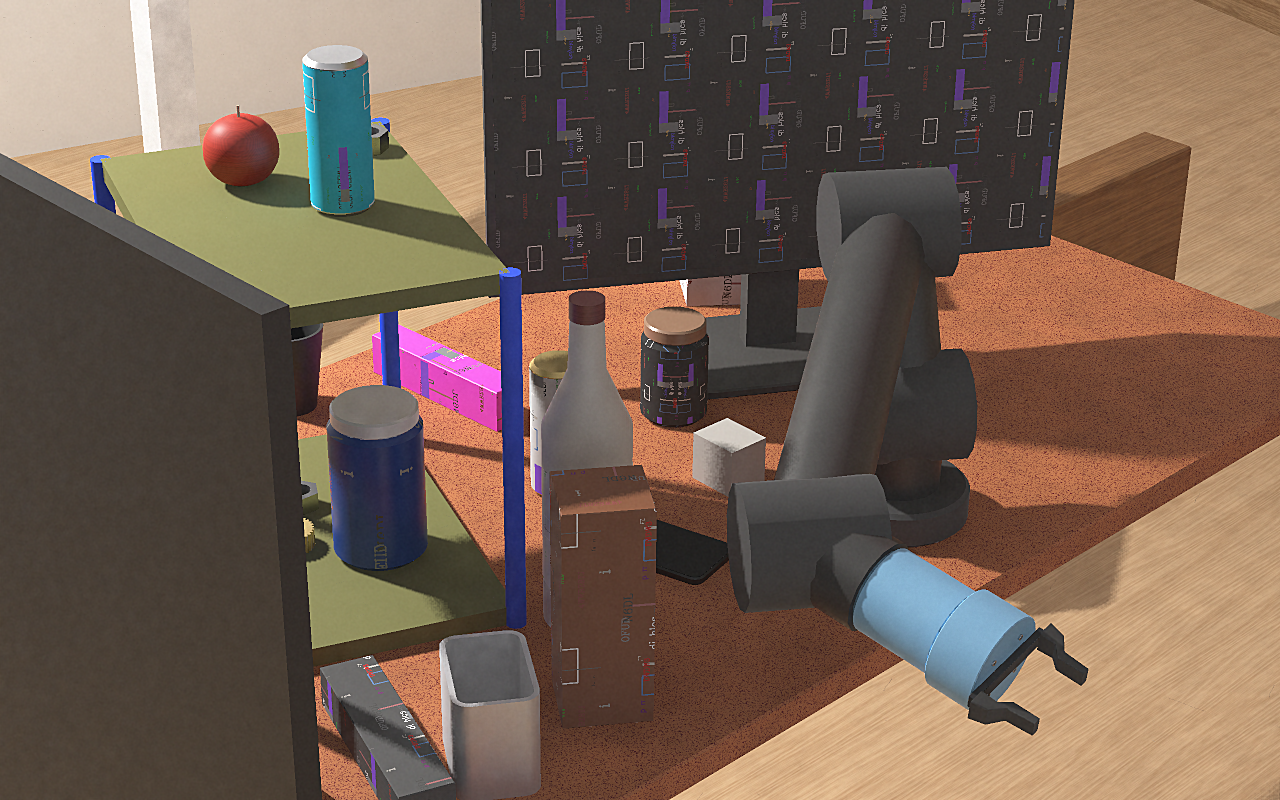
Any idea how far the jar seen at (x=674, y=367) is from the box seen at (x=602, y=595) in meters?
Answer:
Around 0.50m
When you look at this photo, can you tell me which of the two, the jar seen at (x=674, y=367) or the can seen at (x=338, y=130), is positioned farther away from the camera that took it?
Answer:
The jar
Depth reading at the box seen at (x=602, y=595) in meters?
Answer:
Around 1.82m
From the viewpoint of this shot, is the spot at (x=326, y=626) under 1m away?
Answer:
No
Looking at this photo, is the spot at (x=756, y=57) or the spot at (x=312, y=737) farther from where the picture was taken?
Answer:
The spot at (x=756, y=57)
